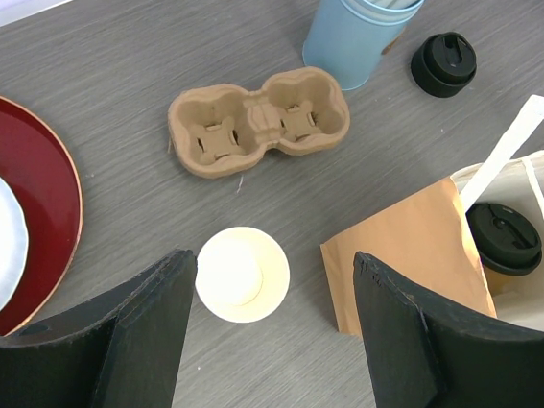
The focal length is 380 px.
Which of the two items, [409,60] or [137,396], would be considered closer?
[137,396]

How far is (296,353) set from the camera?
0.439m

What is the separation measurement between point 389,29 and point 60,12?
0.417 metres

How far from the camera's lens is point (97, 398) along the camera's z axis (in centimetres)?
7.0

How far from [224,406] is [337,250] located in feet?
0.704

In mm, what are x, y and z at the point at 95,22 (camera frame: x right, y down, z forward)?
(-233, -239, 502)

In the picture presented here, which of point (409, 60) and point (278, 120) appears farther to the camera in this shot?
point (409, 60)

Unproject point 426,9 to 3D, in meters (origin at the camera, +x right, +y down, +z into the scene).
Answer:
(0.248, -0.313, 0.601)

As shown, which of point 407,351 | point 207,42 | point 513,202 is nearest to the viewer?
point 407,351

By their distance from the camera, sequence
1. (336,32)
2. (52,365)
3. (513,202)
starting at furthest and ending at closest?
(336,32) > (513,202) > (52,365)

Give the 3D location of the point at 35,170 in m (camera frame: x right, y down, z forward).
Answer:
(-0.270, -0.038, 0.435)

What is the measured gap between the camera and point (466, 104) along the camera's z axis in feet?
1.862

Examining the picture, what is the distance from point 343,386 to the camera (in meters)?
0.438

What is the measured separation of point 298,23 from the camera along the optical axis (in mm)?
554

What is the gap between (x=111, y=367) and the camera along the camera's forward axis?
7.6 cm

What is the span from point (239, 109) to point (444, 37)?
322 millimetres

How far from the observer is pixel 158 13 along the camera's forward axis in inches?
20.50

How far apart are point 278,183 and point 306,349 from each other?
0.678 ft

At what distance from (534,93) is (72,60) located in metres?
0.686

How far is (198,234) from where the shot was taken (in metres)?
0.455

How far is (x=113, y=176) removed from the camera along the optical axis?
0.456 m

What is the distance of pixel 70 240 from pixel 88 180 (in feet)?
0.249
